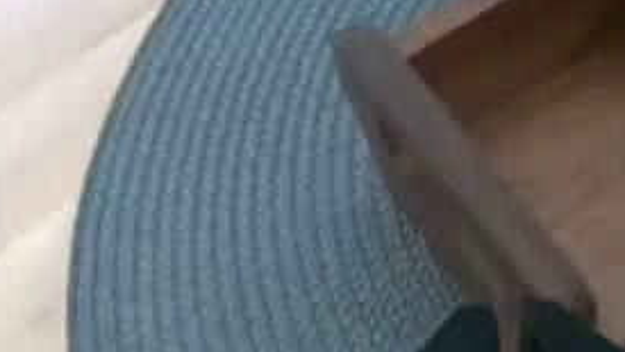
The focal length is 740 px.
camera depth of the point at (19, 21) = 274 mm
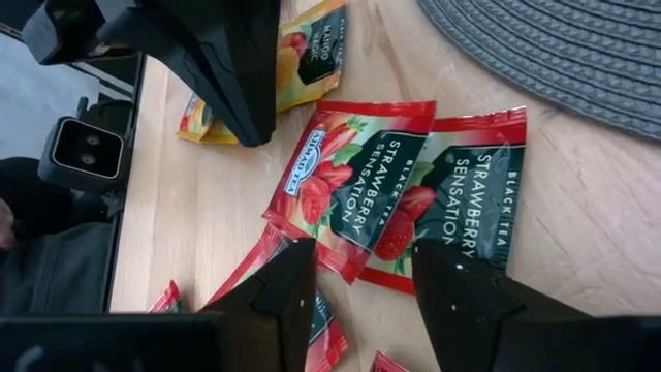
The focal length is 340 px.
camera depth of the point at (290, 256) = 86 mm
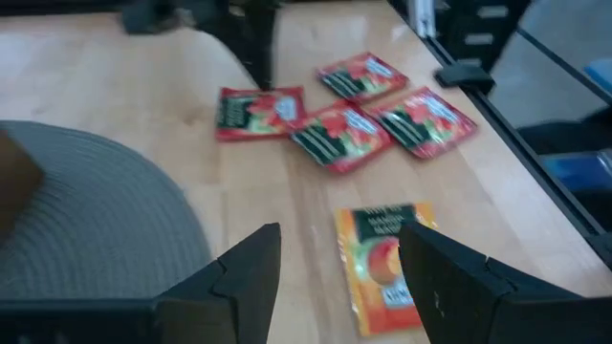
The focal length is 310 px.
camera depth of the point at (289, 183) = 220 mm
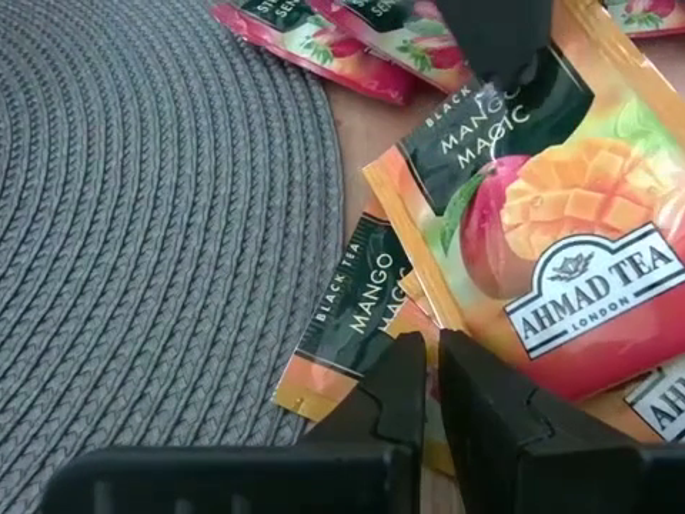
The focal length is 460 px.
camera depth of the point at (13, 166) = 153 mm
